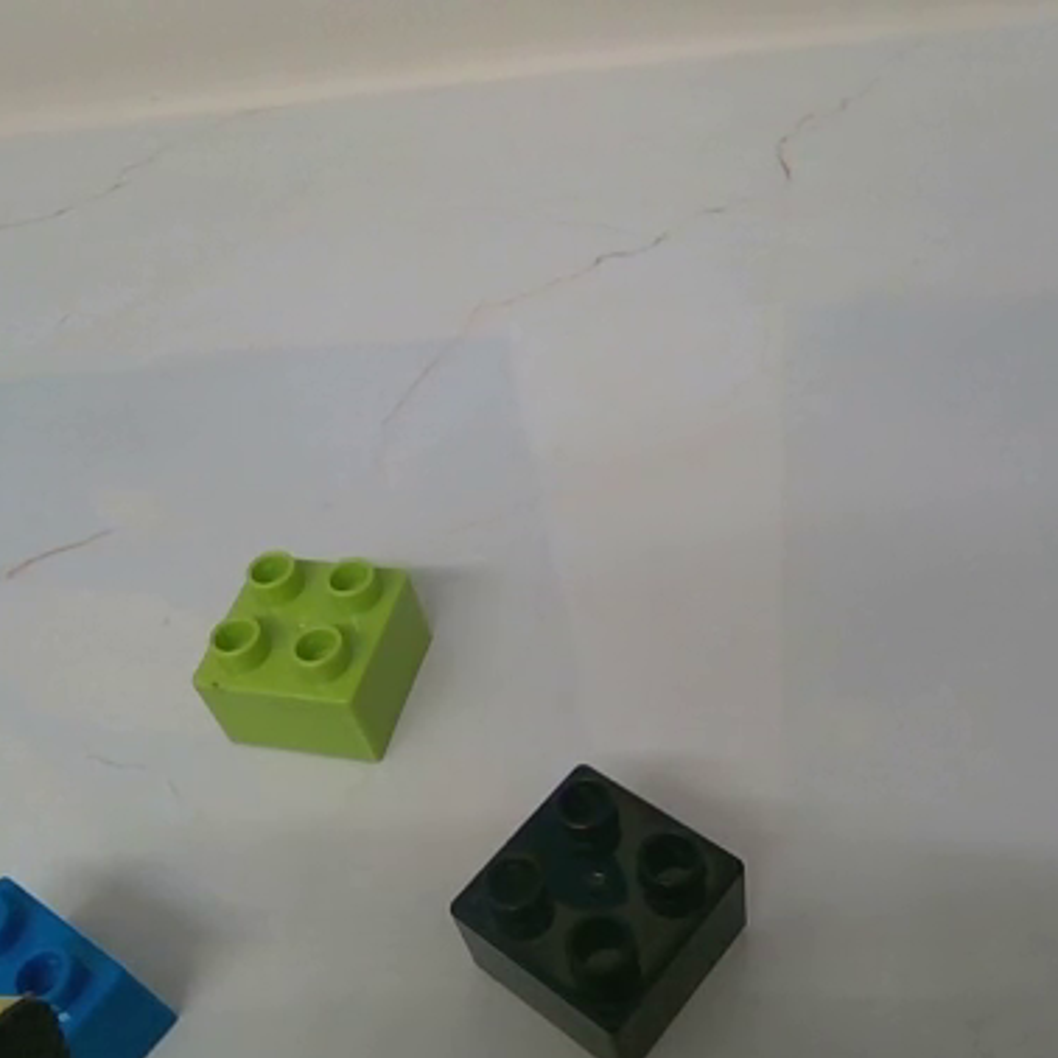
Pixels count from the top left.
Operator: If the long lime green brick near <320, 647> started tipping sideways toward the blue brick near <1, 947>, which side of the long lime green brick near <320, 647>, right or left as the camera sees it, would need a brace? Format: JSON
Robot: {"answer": "left"}
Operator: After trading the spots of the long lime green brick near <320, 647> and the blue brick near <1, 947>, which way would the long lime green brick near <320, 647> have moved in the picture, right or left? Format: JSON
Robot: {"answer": "left"}
